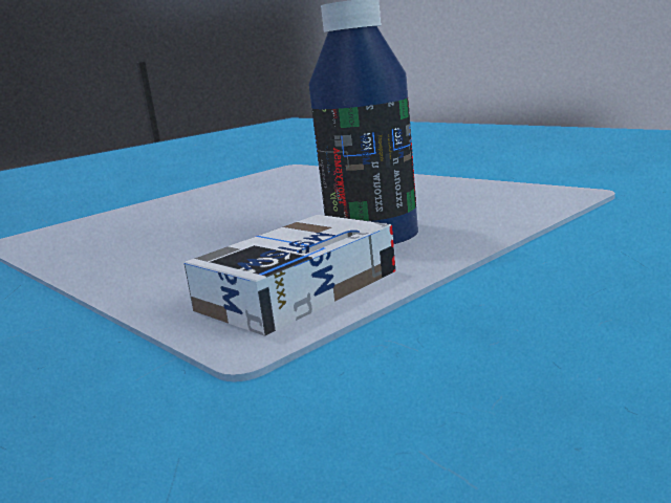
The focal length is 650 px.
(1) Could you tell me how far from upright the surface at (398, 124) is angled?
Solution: ~0 deg
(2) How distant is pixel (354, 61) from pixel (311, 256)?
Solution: ~11.3 centimetres
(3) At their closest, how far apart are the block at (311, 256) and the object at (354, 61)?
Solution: ~1.7 centimetres
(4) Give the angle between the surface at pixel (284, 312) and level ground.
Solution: ~90 deg
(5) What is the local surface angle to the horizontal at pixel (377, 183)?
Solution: ~90 deg
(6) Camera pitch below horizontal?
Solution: ~17 deg
